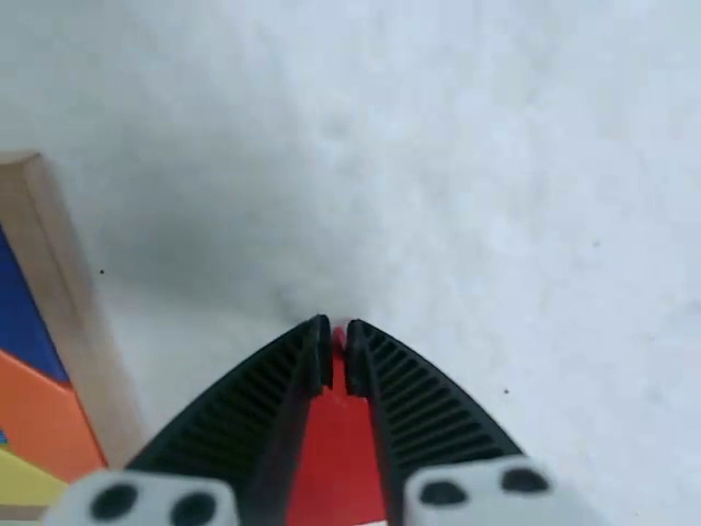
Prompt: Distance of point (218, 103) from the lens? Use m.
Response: 0.10 m.

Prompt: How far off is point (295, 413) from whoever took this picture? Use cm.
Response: 10 cm.

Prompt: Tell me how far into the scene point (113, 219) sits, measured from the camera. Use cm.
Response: 12 cm.

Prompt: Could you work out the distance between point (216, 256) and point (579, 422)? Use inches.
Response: 4 in.

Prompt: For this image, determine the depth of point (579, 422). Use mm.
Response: 140 mm.

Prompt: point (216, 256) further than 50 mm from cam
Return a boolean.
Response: True

